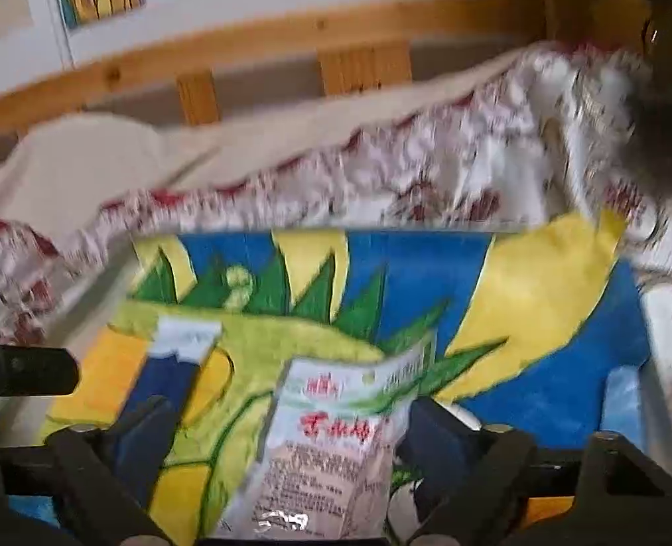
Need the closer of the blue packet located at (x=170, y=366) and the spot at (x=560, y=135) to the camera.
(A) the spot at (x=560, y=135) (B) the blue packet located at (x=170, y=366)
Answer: (B) the blue packet located at (x=170, y=366)
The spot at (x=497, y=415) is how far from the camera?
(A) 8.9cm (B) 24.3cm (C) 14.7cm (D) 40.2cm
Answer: (B) 24.3cm
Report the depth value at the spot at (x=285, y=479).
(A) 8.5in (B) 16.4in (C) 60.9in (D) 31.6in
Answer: (A) 8.5in
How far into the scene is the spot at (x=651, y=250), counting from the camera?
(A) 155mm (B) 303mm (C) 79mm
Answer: (B) 303mm
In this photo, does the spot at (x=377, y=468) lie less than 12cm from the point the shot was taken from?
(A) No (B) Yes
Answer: (A) No
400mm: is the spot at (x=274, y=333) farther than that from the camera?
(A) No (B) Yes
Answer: (A) No
